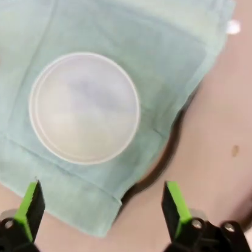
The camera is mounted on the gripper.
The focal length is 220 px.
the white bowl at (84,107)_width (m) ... 0.124
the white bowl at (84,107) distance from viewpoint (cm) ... 25.7
